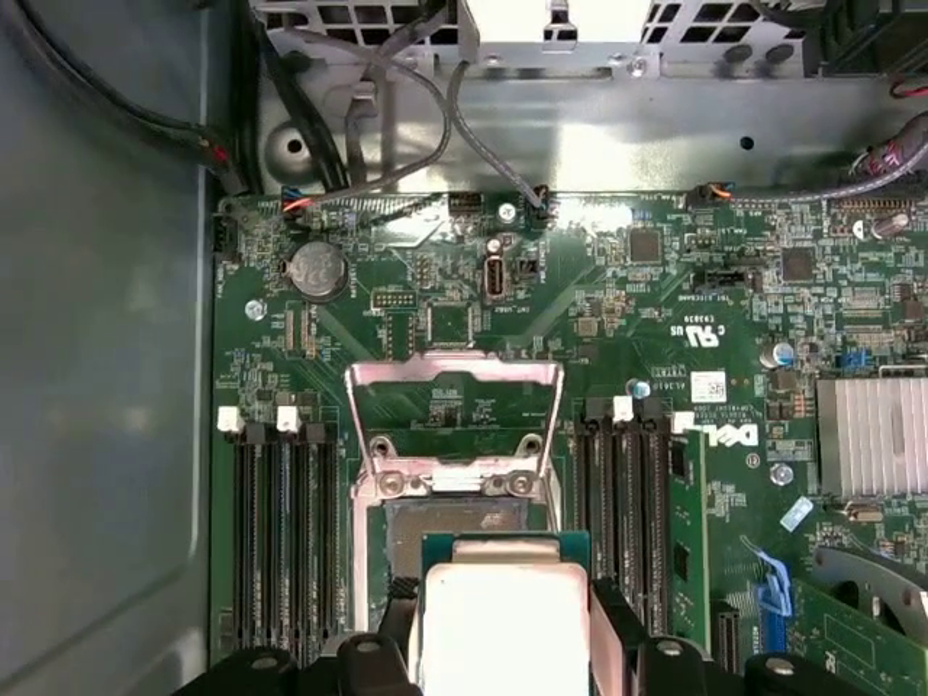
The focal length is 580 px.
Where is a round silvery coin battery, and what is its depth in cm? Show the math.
Pixel: (316, 268)
Endpoints: (297, 248), (340, 290)
Size in pixels = sqrt((340 - 297)^2 + (290 - 248)^2) = 60 px
Real size ≈ 2.2 cm
Distance = focal length * real size / size in pixels = 580 * 2.2 / 60 = 21.3 cm
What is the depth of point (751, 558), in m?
0.21
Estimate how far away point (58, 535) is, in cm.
13.5
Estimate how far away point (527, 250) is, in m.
0.22
